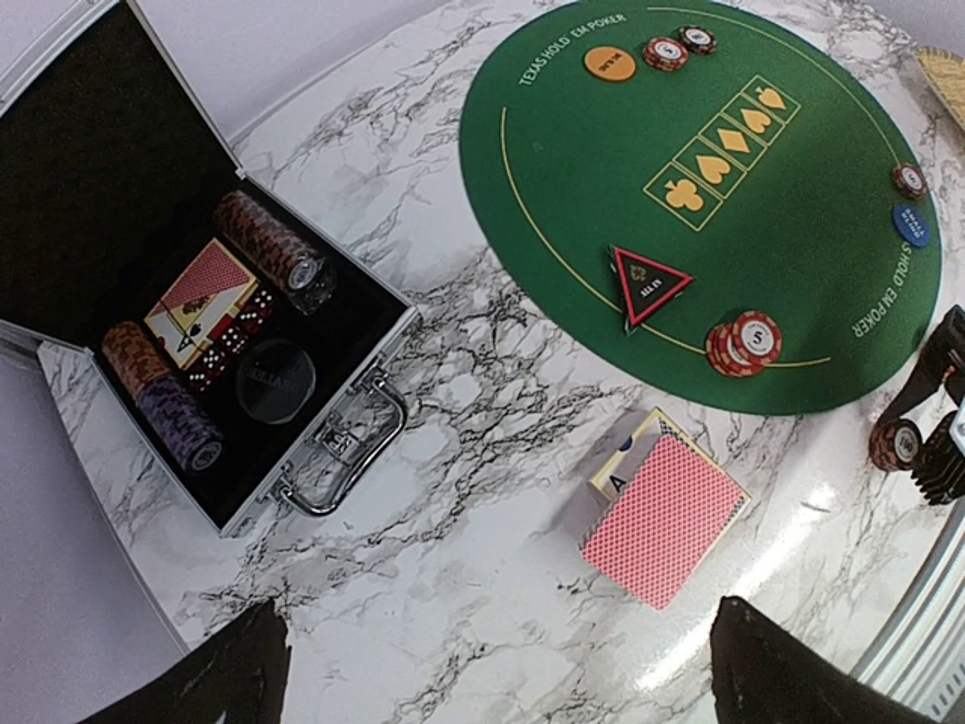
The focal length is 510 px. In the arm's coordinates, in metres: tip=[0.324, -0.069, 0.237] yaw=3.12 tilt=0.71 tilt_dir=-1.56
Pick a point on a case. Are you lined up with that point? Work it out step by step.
Case: at (118, 169)
Where the gripper would land if lowered vertically: (510, 551)
Error right in the picture: about -0.246 m
Error up in the picture: about 0.226 m
Picture right, in the arm's axes = (cos(yaw), sin(yaw)) = (cos(3.12), sin(3.12)) = (-1.000, 0.022)
Picture up, in the arm's axes = (-sin(yaw), cos(yaw)) = (-0.022, -1.000)
Move = error right * picture right + error up * picture up = -0.246 * (-1.000, 0.022) + 0.226 * (-0.022, -1.000) = (0.241, -0.231) m
Goal = tip + move = (0.324, -0.069) + (0.241, -0.231) = (0.565, -0.300) m
Length of the move = sqrt(0.241^2 + (-0.231)^2) = 0.334 m
Lined up (within 0.02 m)? 0.334 >= 0.02, so no
